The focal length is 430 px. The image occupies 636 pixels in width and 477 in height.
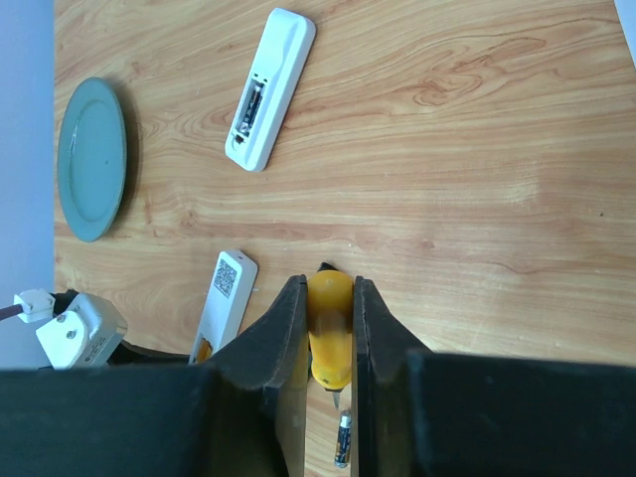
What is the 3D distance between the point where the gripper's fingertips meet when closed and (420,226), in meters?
0.152

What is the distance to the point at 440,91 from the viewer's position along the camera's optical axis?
27.1 cm

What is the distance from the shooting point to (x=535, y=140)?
234 mm

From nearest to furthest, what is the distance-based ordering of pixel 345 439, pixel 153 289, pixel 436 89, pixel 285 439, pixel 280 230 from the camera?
pixel 285 439 → pixel 436 89 → pixel 345 439 → pixel 280 230 → pixel 153 289

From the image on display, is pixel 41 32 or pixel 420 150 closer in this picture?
pixel 420 150

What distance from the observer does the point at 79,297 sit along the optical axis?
0.305 meters

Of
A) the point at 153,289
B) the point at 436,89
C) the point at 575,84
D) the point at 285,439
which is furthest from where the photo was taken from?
the point at 153,289

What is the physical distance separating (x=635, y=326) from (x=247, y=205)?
0.302 metres

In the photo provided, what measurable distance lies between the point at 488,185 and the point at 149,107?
420 mm

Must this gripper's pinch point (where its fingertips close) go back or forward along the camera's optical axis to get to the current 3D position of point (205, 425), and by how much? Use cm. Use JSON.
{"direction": "back", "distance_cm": 11.0}

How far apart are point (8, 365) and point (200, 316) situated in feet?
1.701

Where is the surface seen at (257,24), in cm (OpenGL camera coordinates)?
(-5.4, 19.4, -38.5)

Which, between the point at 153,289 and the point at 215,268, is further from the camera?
the point at 153,289

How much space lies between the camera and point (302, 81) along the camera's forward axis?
349mm

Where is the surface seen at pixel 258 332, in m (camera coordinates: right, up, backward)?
(-0.013, -0.021, -0.094)

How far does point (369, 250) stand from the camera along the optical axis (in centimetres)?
30.9

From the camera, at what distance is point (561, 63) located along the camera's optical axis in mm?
225

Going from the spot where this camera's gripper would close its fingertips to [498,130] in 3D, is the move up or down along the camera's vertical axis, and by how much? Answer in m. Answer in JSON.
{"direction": "up", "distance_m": 0.081}

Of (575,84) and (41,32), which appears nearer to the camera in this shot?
(575,84)

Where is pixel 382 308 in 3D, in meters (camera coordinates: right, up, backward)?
(0.016, -0.018, -0.107)

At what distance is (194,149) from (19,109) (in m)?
0.478

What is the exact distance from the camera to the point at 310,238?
1.136ft

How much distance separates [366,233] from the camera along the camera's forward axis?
311mm

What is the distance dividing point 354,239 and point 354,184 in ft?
0.136

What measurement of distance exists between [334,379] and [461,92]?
0.635ft

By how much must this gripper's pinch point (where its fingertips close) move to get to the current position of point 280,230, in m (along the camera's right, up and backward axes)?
(-0.030, 0.025, -0.220)

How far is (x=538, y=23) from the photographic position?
0.760ft
